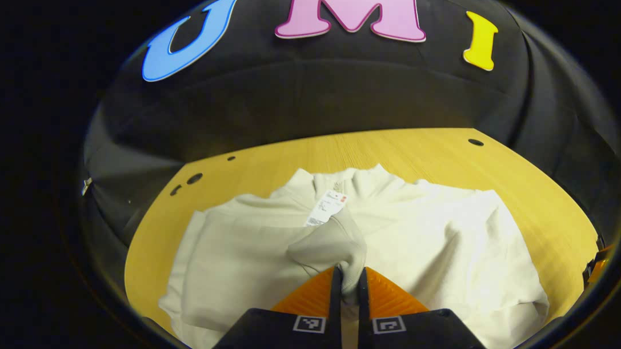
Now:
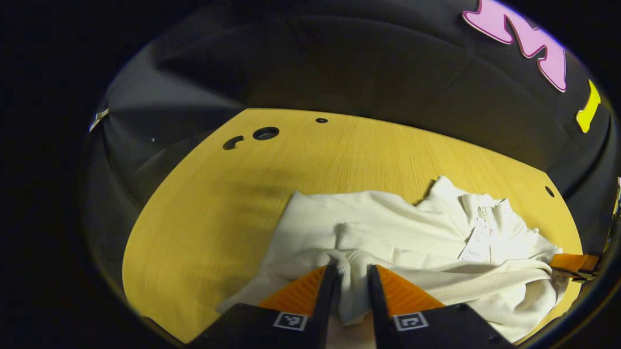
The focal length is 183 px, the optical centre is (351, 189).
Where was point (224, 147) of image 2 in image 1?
[170, 194]
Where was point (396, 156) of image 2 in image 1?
[274, 166]
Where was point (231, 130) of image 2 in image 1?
[175, 182]
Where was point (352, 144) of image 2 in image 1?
[244, 168]
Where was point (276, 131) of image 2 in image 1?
[200, 175]
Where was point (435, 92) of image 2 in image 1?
[296, 104]
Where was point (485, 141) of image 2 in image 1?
[375, 124]
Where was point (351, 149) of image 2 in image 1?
[242, 173]
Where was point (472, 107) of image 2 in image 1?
[336, 101]
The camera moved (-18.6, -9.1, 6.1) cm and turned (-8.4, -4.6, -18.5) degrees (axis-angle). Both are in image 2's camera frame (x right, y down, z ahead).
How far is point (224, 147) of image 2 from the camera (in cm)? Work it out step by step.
In image 1: (170, 194)
Lens distortion: too large to triangulate
Depth ~ 27.5 cm
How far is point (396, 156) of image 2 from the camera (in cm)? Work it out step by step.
In image 1: (274, 166)
Lens distortion: too large to triangulate
Depth ~ 31.1 cm
